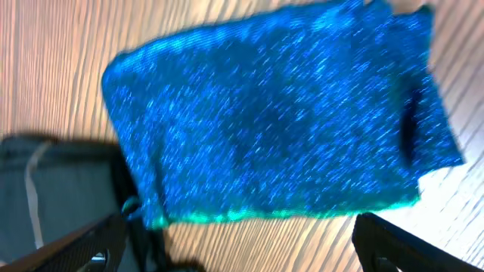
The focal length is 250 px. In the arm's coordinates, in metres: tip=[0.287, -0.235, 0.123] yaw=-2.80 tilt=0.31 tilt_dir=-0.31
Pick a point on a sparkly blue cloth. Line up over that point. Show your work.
Sparkly blue cloth: at (280, 120)
Spot straight below the gripper: (274, 145)
Offset right in the picture: about 0.003 m
Offset up in the picture: about 0.021 m
Picture right, in the arm's axes = (cos(yaw), sin(yaw)) = (cos(-2.80), sin(-2.80)) = (-0.942, -0.335)
Picture up, in the arm's axes = (-sin(yaw), cos(yaw)) = (0.335, -0.942)
Move = offset right * picture right + offset up * picture up = 0.003 * (-0.942, -0.335) + 0.021 * (0.335, -0.942) = (0.004, -0.021) m
Target = tip + move = (0.287, -0.235) + (0.004, -0.021) = (0.291, -0.256) m
Distance to move = sqrt(0.004^2 + (-0.021)^2) = 0.021 m
Already lined up (within 0.02 m)? 0.021 >= 0.02, so no
